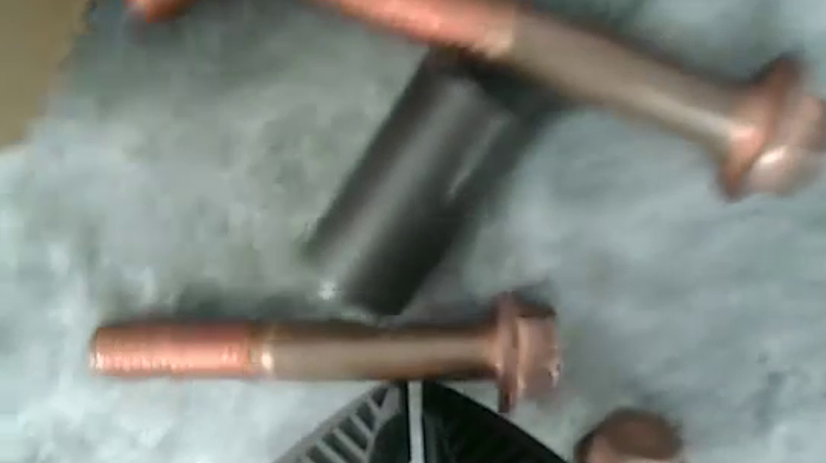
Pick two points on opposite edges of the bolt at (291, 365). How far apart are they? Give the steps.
Real size ≈ 7.5 cm
Edge pixels: (125, 377), (558, 347)
Size in pixels = sqrt((558 - 125)^2 + (377 - 347)^2) = 434 px
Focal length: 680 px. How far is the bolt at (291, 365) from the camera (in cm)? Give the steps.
Depth = focal length * real size / size in pixels = 680 * 7.5 / 434 = 11.8 cm
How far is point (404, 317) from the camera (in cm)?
11.9
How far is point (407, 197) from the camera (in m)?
0.100
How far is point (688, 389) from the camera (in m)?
0.121
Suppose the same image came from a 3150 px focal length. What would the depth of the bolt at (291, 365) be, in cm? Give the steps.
Depth = focal length * real size / size in pixels = 3150 * 7.5 / 434 = 54.4 cm
